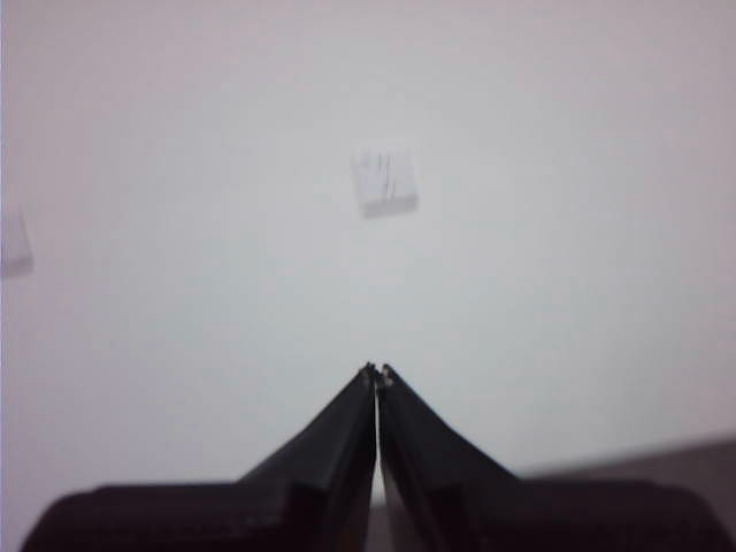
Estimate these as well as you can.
[INFO] the spot at [150, 76] z-depth: 726 mm
[INFO] the spot at [199, 97] distance from lens: 733 mm
[INFO] the spot at [155, 268] z distance from camera: 754 mm
[INFO] the spot at [215, 106] distance from viewpoint: 736 mm
[INFO] distance from camera to the spot at [501, 74]: 760 mm
[INFO] straight-line distance the spot at [155, 268] to the spot at [199, 97]: 250 mm
